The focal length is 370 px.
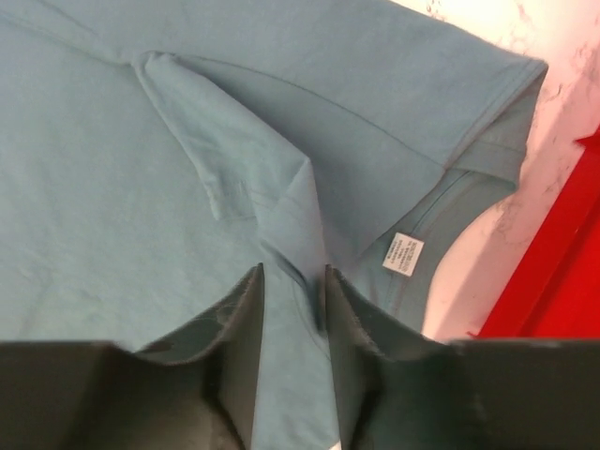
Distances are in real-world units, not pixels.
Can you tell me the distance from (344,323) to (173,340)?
0.128 feet

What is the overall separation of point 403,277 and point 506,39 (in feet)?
0.57

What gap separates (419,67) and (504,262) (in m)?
0.15

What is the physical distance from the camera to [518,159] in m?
0.25

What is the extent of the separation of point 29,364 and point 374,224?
0.773ft

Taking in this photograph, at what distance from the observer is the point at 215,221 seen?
0.859 ft

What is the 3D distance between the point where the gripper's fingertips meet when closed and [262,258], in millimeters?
115

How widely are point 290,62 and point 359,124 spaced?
0.06 metres

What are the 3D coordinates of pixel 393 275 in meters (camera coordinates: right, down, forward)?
(0.067, 0.035, 0.257)

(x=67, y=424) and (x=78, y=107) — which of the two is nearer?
(x=67, y=424)

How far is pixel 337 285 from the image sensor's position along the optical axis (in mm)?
120

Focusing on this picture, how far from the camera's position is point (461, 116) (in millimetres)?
249

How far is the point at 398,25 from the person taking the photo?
0.812ft

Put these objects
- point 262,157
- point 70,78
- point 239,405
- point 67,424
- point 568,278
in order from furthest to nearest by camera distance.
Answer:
point 70,78
point 262,157
point 568,278
point 239,405
point 67,424

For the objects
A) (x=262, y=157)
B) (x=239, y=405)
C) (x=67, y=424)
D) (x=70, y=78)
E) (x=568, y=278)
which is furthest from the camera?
(x=70, y=78)

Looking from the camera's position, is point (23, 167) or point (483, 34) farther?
point (23, 167)

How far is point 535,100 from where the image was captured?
0.25 m

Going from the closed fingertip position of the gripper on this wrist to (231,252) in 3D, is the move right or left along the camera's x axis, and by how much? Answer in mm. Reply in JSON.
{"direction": "left", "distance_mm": 46}

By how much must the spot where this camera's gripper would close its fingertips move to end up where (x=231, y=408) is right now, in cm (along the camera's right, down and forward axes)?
(-1.1, 1.4, -8.0)

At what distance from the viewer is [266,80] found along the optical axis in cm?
25.4

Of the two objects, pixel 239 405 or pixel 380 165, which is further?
pixel 380 165

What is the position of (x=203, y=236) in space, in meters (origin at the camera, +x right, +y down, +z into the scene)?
(-0.068, 0.008, 0.263)

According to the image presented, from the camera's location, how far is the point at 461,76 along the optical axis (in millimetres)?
248

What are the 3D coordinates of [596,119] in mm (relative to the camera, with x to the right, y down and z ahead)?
(202, -72, 245)

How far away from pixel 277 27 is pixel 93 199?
0.590 feet

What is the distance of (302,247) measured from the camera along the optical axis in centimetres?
17.2

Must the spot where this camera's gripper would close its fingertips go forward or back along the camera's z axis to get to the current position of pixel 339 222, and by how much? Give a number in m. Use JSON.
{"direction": "forward", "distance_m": 0.107}
